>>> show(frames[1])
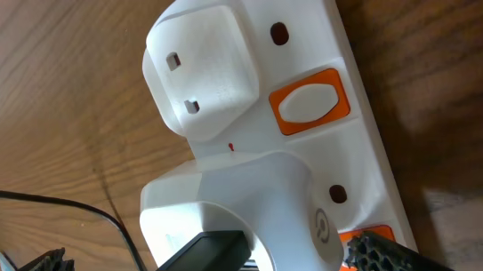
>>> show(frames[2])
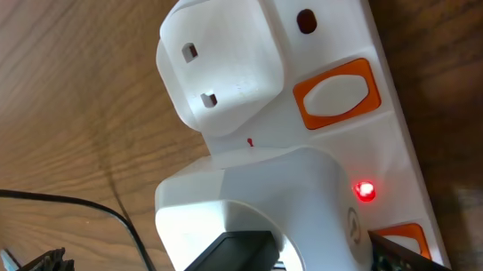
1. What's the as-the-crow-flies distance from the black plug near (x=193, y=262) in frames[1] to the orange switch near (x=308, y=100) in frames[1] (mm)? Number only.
59
